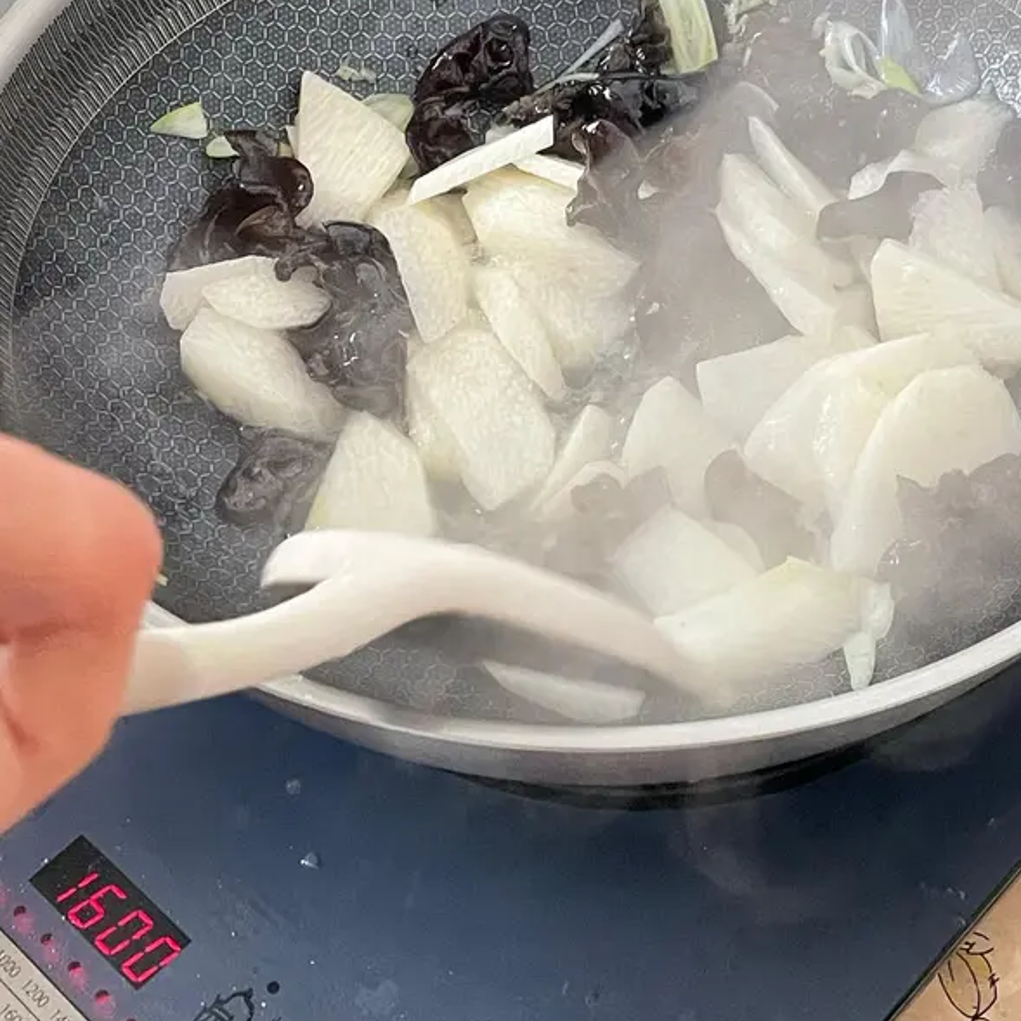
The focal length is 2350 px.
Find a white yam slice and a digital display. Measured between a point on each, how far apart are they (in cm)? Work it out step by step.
White yam slice: pixel (838, 415), depth ≈ 66.7 cm
Digital display: pixel (110, 912), depth ≈ 63.2 cm
Offset across the image ≈ 23.9 cm
Depth offset = 66.7 − 63.2 = 3.5 cm
Straight-line distance = √(offset across the image² + depth offset²) = √(23.9² + 3.5²) = 24.2 cm
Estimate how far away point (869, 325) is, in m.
0.712
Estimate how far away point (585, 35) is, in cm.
79.2
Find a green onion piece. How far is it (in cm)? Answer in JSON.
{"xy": [689, 25], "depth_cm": 77.1}
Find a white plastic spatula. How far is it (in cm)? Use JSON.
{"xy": [373, 611], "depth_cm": 54.2}
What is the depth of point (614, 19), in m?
0.792
